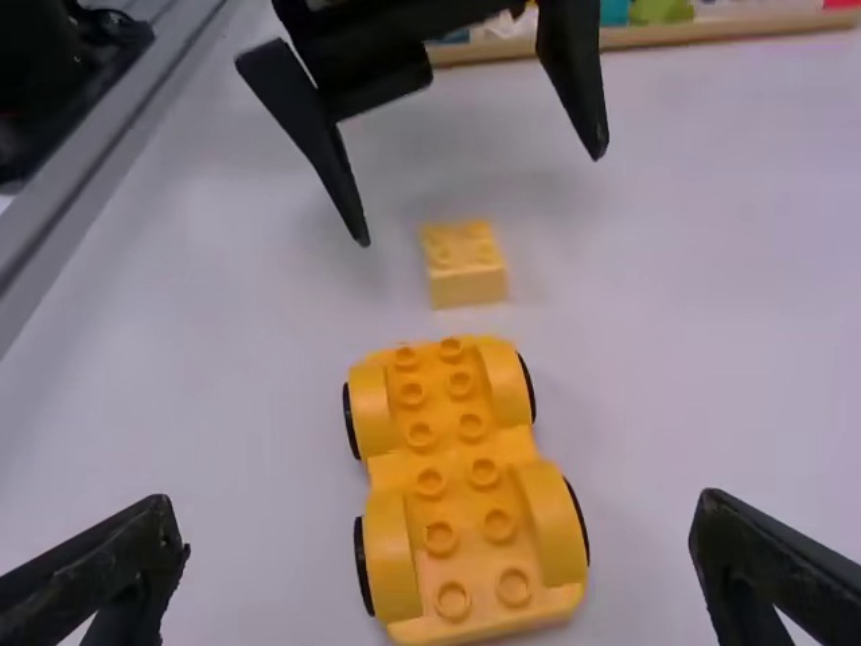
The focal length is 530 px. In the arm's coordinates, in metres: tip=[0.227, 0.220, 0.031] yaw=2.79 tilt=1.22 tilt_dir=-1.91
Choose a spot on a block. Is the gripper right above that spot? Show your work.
Block: pixel (464, 263)
Where the gripper would land: (449, 606)
Gap right in the image ~ 0.011 m
Gap up in the image ~ 0.131 m
Image right, in the arm's axes = (cos(yaw), sin(yaw)) = (cos(2.79), sin(2.79)) = (-0.939, 0.344)
Image up, in the arm's axes = (-sin(yaw), cos(yaw)) = (-0.344, -0.939)
Move = gap right * image right + gap up * image up = 0.011 * (-0.939, 0.344) + 0.131 * (-0.344, -0.939) = (-0.055, -0.119) m
Goal = tip + move = (0.227, 0.220) + (-0.055, -0.119) = (0.172, 0.101) m
Length of the move = sqrt((-0.055)**2 + (-0.119)**2) = 0.131 m
Lined up (within 0.02 m)? 0.131 >= 0.02, so no
